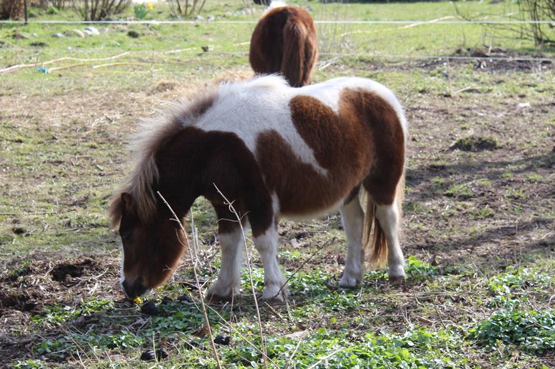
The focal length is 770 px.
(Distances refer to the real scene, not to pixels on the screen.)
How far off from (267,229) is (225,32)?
631 inches

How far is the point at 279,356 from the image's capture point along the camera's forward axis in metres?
4.21

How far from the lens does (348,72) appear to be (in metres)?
14.4

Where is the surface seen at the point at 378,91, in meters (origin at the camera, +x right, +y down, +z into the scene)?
(0.76, -0.71, 5.87)

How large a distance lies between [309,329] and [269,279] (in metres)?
0.64

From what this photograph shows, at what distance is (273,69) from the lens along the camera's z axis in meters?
10.2

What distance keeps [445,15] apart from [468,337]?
21.5m

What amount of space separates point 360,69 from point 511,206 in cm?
742

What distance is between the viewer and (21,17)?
2189cm

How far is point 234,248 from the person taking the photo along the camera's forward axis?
211 inches

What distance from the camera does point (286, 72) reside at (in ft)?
32.4

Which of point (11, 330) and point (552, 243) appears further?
point (552, 243)

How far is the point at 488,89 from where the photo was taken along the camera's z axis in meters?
12.8

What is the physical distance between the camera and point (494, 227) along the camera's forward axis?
23.7 ft

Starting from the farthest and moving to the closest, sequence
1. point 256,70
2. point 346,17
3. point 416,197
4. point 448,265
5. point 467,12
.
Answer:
point 467,12, point 346,17, point 256,70, point 416,197, point 448,265

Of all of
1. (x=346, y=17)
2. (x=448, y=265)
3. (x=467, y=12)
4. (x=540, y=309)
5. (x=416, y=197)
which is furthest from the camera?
(x=467, y=12)

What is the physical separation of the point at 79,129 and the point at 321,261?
4941mm

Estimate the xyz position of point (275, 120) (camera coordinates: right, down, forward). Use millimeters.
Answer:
(-16, -441, 5336)

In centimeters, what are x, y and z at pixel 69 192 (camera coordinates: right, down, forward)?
(-217, 8, 805)

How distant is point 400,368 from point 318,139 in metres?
1.88

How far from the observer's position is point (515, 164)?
903 centimetres

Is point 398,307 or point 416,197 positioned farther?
point 416,197

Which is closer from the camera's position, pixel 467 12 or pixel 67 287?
pixel 67 287
